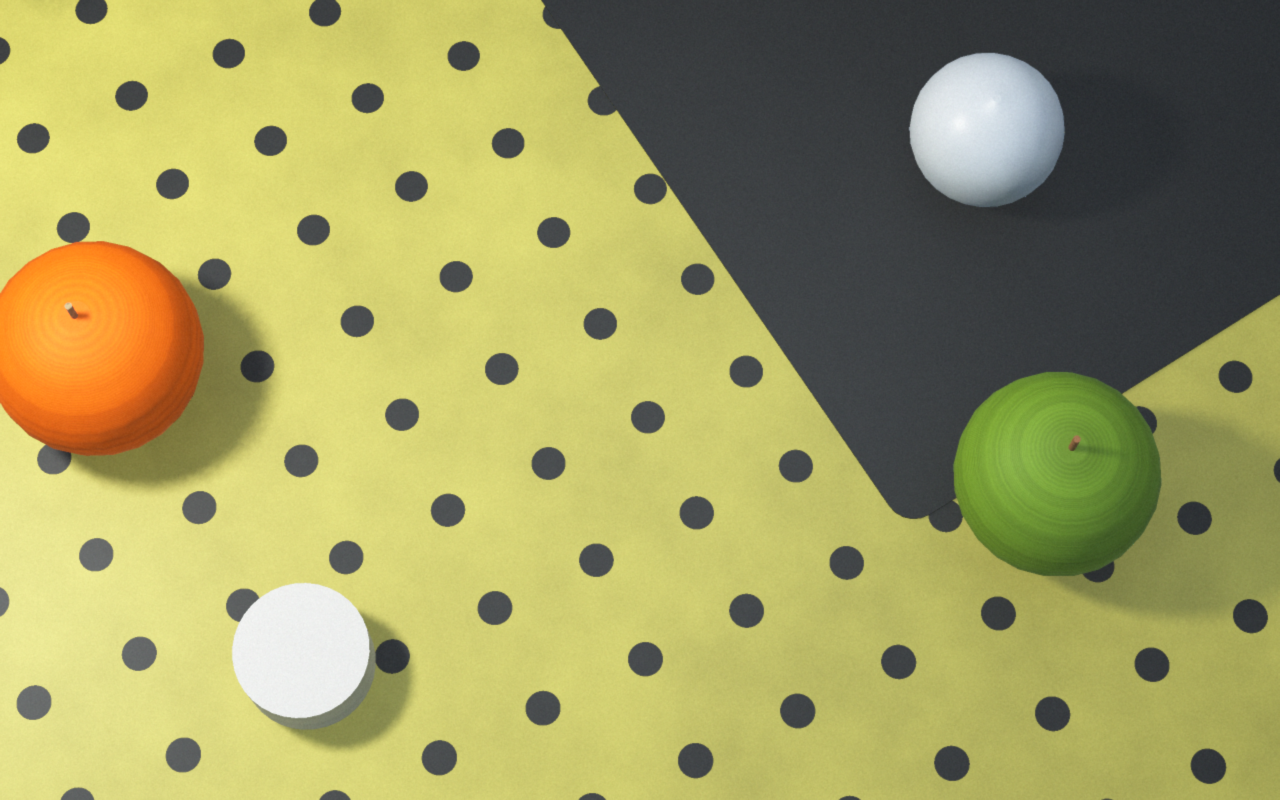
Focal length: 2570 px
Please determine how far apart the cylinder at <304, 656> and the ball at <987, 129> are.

307 mm

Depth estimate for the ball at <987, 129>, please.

923 mm

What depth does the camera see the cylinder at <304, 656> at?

897 mm

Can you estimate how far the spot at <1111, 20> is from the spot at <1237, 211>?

91 mm

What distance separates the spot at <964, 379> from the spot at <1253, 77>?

168 mm

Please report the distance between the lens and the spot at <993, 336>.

957 mm

